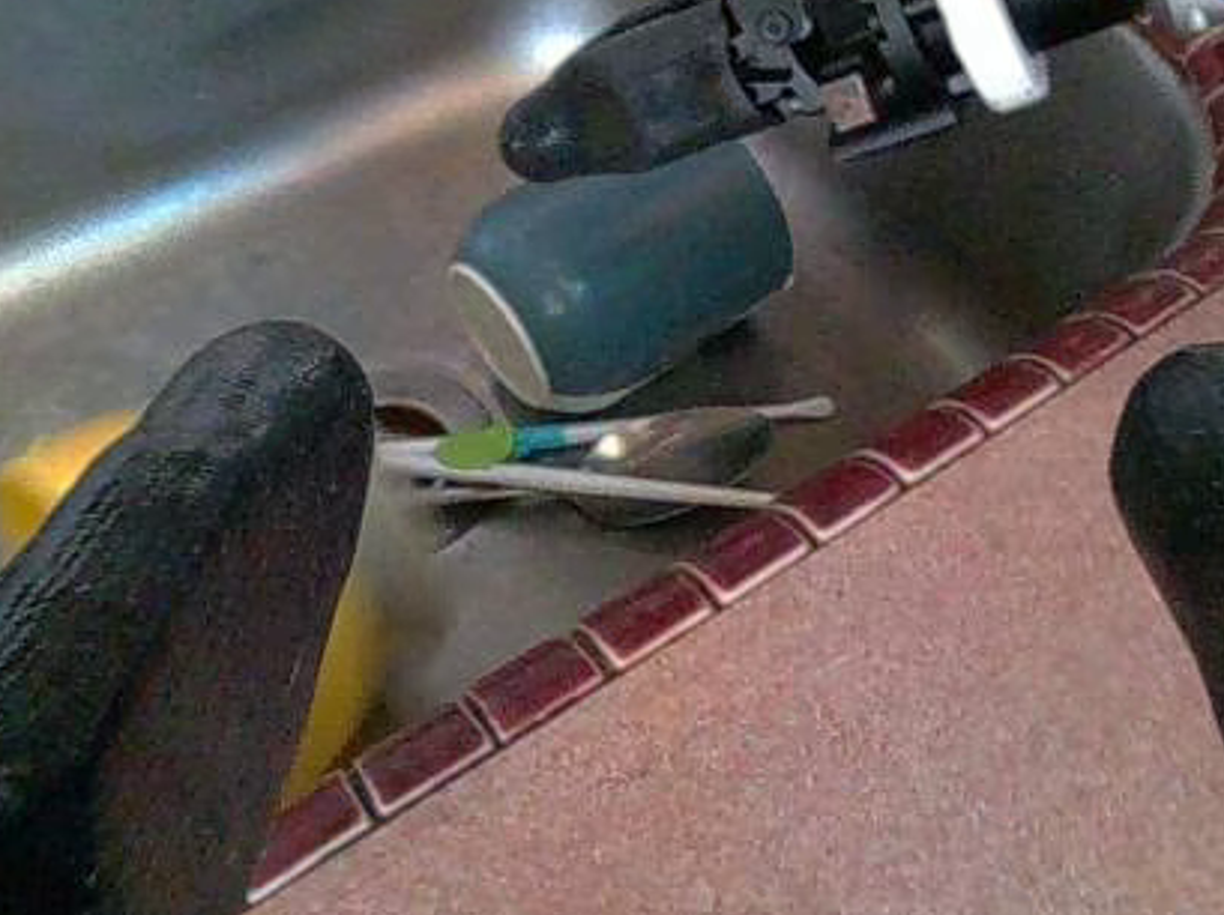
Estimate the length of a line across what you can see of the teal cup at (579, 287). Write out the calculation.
True size ≈ 10.6 cm
Edge pixels: (478, 345), (766, 181)
Size in the image = √((766 - 478)² + (345 - 181)²) = 331 px
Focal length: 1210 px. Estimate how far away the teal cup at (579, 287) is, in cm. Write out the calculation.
Distance from the camera = focal length × true size / size in the image = 1210 × 10.6 / 331 = 38.7 cm
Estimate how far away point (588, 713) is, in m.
0.172
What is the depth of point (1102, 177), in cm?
32.5
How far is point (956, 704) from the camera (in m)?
0.173
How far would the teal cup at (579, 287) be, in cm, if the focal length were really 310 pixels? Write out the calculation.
Distance from the camera = focal length × true size / size in the image = 310 × 10.6 / 331 = 9.9 cm
